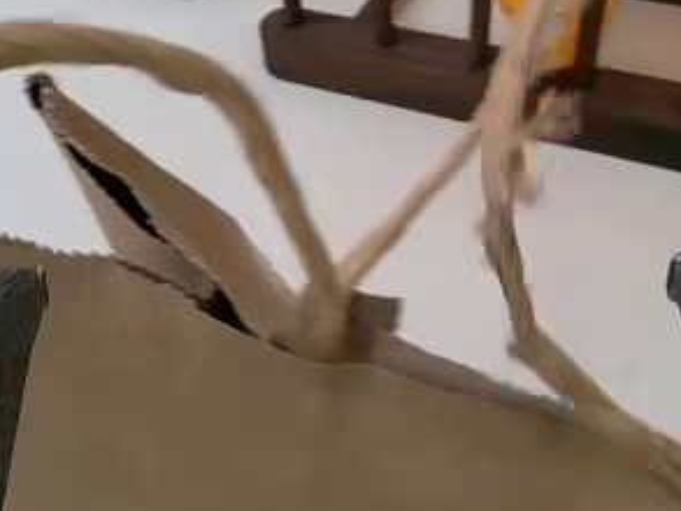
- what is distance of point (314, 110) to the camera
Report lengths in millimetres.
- 352 mm.
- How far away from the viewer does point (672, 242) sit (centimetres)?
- 29.5 cm.
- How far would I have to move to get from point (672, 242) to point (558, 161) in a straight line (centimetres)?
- 4.9 cm.
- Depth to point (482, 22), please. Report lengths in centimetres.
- 31.9 cm.
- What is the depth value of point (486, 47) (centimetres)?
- 32.7 cm.
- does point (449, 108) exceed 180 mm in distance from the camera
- Yes.
